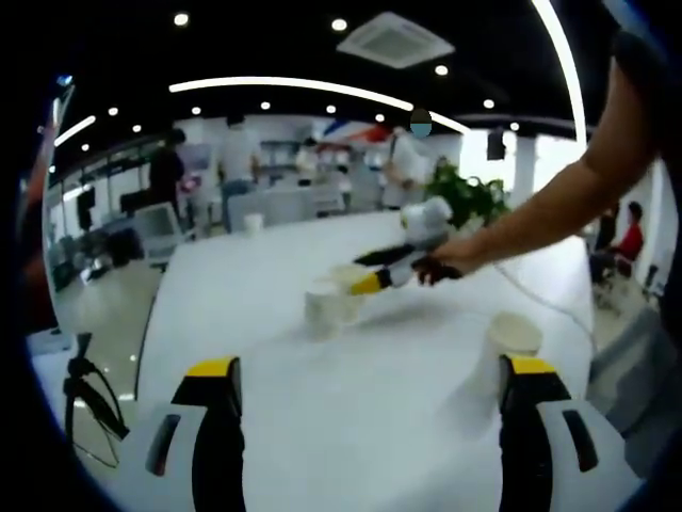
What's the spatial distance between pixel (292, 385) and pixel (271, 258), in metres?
0.48 metres or so.
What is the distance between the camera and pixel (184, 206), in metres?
Maybe 2.08 metres.
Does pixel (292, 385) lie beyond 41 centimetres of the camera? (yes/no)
no
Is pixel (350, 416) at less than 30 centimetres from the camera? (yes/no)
yes
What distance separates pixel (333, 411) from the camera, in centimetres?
The depth is 23 centimetres.
